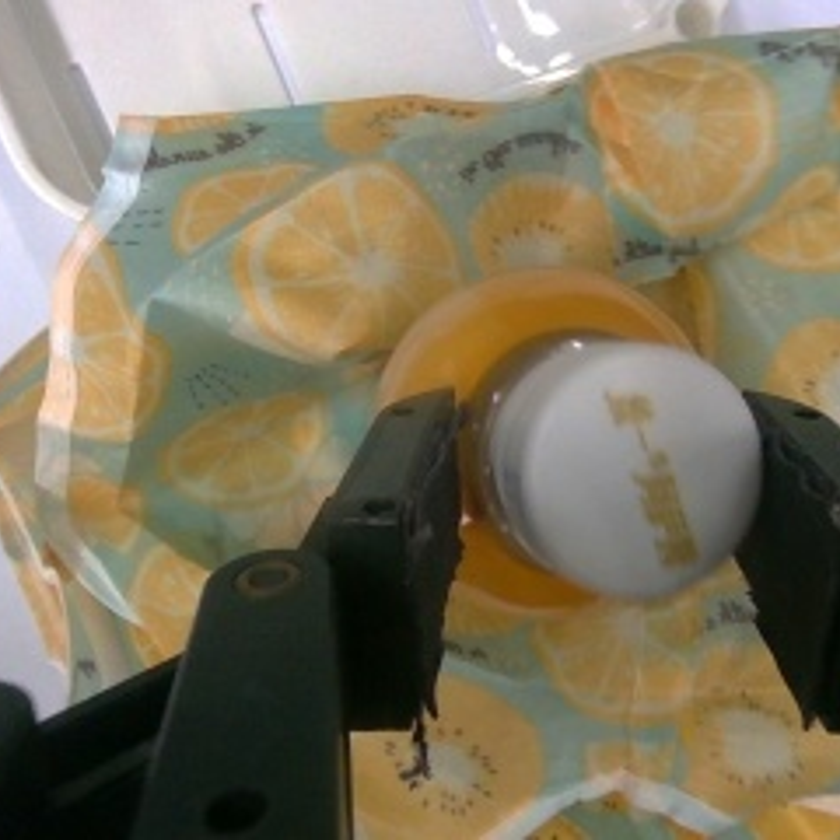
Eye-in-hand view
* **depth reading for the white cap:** 9 centimetres
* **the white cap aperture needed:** 3 centimetres
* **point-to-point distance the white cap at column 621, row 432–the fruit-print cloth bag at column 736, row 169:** 13 centimetres
